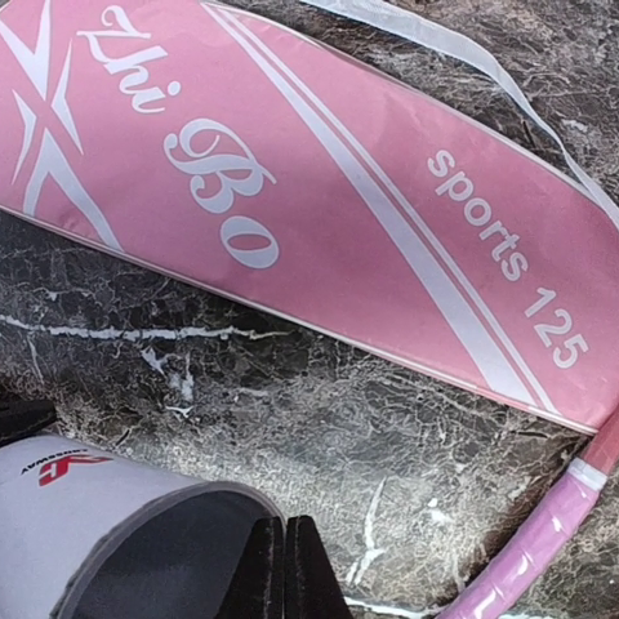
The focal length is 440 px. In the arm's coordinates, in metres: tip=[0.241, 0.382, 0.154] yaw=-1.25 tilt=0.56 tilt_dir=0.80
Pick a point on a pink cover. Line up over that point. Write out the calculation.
Pink cover: pixel (191, 138)
Where the gripper would land: (356, 420)
Error right in the image ≈ -0.093 m
Error up in the image ≈ 0.163 m
Image right, in the arm's axes = (cos(yaw), sin(yaw)) = (cos(-1.25), sin(-1.25)) = (0.315, -0.949)
Image up, in the arm's axes = (-sin(yaw), cos(yaw)) = (0.949, 0.315)
Move = error right × image right + error up × image up = -0.093 × (0.315, -0.949) + 0.163 × (0.949, 0.315) = (0.125, 0.140) m
Target = tip + move = (0.241, 0.382) + (0.125, 0.140) = (0.366, 0.522) m
Length of the move = √(0.125² + 0.140²) = 0.188 m
Lined up before moving (within 0.02 m)? 0.188 ≥ 0.02, so no
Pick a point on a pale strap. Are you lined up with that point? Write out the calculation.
Pale strap: pixel (393, 25)
Where the gripper would land: (356, 420)
Error right in the image ≈ 0.032 m
Error up in the image ≈ 0.229 m
Image right, in the arm's axes = (cos(yaw), sin(yaw)) = (cos(-1.25), sin(-1.25)) = (0.315, -0.949)
Image up, in the arm's axes = (-sin(yaw), cos(yaw)) = (0.949, 0.315)
Move = error right × image right + error up × image up = 0.032 × (0.315, -0.949) + 0.229 × (0.949, 0.315) = (0.227, 0.042) m
Target = tip + move = (0.241, 0.382) + (0.227, 0.042) = (0.468, 0.424) m
Length of the move = √(0.227² + 0.042²) = 0.231 m
Lined up (within 0.02 m)? 0.231 ≥ 0.02, so no
